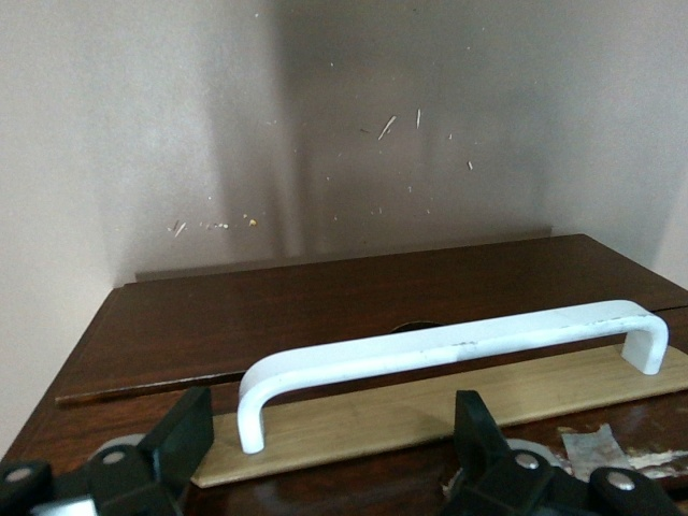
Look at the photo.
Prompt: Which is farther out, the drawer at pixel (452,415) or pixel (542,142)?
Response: pixel (542,142)

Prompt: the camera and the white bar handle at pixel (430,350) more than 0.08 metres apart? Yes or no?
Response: yes

